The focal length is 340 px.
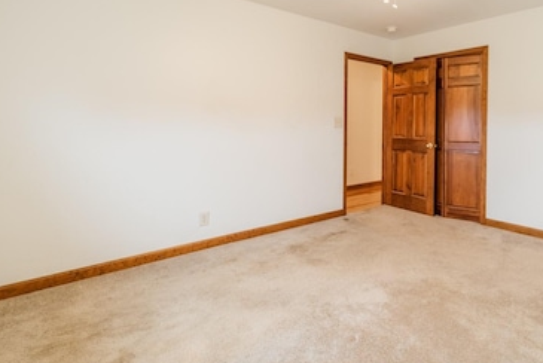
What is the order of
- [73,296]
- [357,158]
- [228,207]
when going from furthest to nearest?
[357,158], [228,207], [73,296]

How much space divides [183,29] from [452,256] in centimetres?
335

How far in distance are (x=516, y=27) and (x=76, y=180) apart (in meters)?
4.60

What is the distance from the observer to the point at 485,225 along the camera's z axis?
381 cm

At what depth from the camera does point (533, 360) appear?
5.43 ft

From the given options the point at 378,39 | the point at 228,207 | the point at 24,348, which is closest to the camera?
the point at 24,348

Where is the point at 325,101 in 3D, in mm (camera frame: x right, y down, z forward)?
(732, -1052, 4282)

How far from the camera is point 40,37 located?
2.85 metres

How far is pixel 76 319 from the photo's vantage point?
104 inches

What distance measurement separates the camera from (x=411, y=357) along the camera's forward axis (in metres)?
1.82

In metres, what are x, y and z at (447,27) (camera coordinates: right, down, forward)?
(2.35, -2.06, 3.90)

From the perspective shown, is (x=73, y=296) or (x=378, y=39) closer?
(x=73, y=296)

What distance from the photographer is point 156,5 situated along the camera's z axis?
10.4ft

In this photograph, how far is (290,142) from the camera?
4137 millimetres

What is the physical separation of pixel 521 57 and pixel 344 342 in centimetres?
355

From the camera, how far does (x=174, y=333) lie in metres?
2.35

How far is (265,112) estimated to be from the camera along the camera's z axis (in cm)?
391

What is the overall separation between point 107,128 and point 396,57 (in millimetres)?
3863

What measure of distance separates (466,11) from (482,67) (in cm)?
74

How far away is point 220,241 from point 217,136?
3.55 feet

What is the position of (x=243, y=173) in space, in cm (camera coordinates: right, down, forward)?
(-24, -12, 387)

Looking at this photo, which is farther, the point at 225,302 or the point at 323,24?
the point at 323,24

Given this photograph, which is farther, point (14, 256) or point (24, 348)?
point (14, 256)
